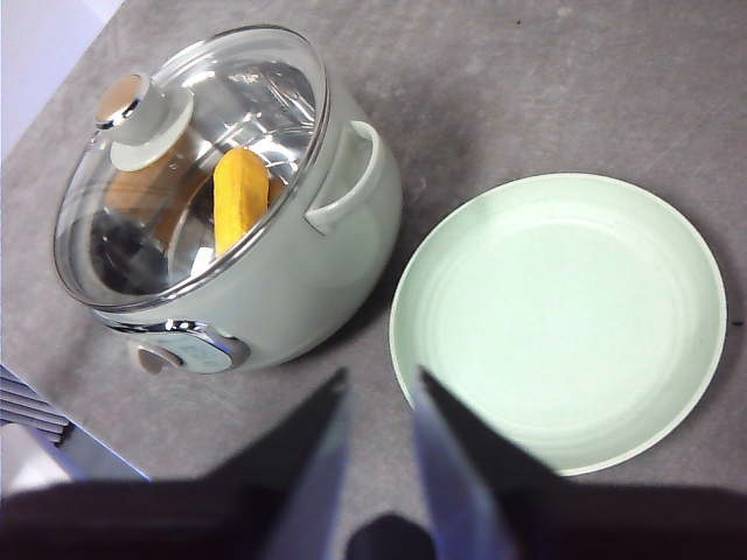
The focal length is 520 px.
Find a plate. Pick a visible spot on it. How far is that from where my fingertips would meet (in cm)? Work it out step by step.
Where the fingertips would meet: at (382, 379), depth ≈ 13.4 cm
Plate: at (562, 302), depth ≈ 34.1 cm
Forward = object depth − fingertip depth = 34.1 − 13.4 = 20.7 cm
Right of the fingertips ≈ 11.6 cm
Down from the fingertips ≈ -1.0 cm
Total distance = √(forward² + right² + down²) = √(20.7² + 11.6² + (-1.0)²) = 23.7 cm
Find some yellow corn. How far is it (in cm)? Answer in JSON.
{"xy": [239, 175], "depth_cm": 42.0}
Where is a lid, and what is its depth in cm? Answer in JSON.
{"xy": [245, 88], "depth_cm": 43.1}
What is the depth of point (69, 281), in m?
0.36
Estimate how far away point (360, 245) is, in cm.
35.7
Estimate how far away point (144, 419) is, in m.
0.46
